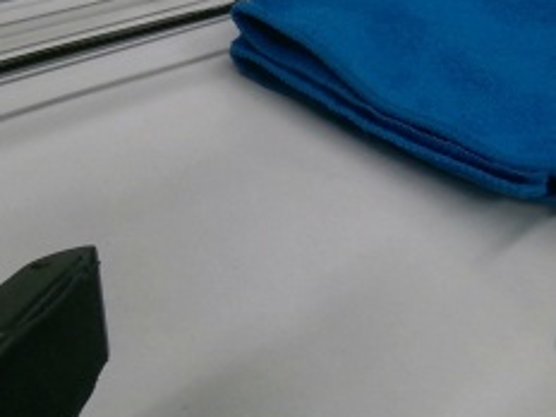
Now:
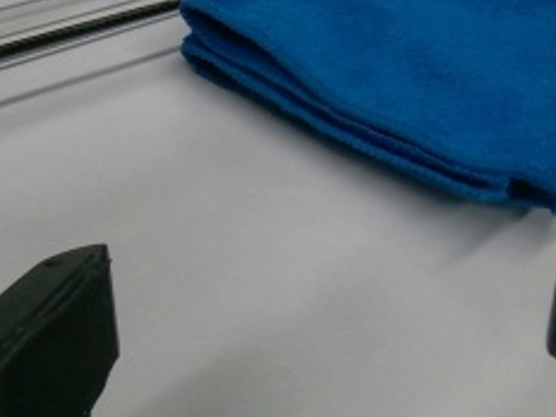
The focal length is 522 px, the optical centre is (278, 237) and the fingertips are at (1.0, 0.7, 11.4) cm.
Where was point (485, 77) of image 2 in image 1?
[518, 82]
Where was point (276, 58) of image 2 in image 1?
[323, 60]
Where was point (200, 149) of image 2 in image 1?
[248, 146]
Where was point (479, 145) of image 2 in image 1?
[516, 144]
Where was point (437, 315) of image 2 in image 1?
[476, 305]
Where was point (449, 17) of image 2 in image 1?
[481, 26]
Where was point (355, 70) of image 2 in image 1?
[396, 74]
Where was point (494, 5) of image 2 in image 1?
[523, 17]
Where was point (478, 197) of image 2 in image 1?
[518, 192]
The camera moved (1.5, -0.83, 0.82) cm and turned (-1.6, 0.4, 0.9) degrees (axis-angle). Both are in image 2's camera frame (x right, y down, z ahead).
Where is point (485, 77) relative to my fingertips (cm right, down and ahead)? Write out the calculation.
In image 1: (518, 82)
Lens distortion: small
With the camera's turn undone = (518, 82) rotated by (1.6, -0.4, -0.9) degrees = (513, 63)
Parallax in x = 513 − 485 = 28 px
Pixels from centre = 513 − 278 = 235 px
Depth = (focal length × move right − pixels from centre × move ahead) ÷ parallax = (522 × 1.5 − 235 × 0.82) ÷ 28 = (783 − 192.7) ÷ 28 = 590.3 ÷ 28 = 21.1 cm
Right of the camera = (x − centre x) × depth ÷ focal length = (485 − 278) × 21.1 ÷ 522 = 8.4 cm
Down from the camera = (y − centre y) × depth ÷ focal length = (77 − 237) × 21.1 ÷ 522 = -6.5 cm
Offset = (right, down, depth) − fingertips = (8.4, -6.5, 21.1) − (1.0, 0.7, 11.4) = (7.4, -7.2, 9.7) cm
Between the fingers? no
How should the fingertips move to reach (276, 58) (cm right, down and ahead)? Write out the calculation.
In image 1: (323, 60)
Lens distortion: small
With the camera's turn undone = (323, 60) rotated by (1.6, -0.4, -0.9) degrees = (317, 43)
Parallax in x = 317 − 276 = 41 px
Pixels from centre = 317 − 278 = 39 px
Depth = (focal length × move right − pixels from centre × move ahead) ÷ parallax = (522 × 1.5 − 39 × 0.82) ÷ 41 = (783 − 31.98) ÷ 41 = 751.02 ÷ 41 = 18.3 cm
Right of the camera = (x − centre x) × depth ÷ focal length = (276 − 278) × 18.3 ÷ 522 = -0.1 cm
Down from the camera = (y − centre y) × depth ÷ focal length = (58 − 237) × 18.3 ÷ 522 = -6.3 cm
Offset = (right, down, depth) − fingertips = (-0.1, -6.3, 18.3) − (1.0, 0.7, 11.4) = (-1.1, -7.0, 6.9) cm
Between the fingers? no
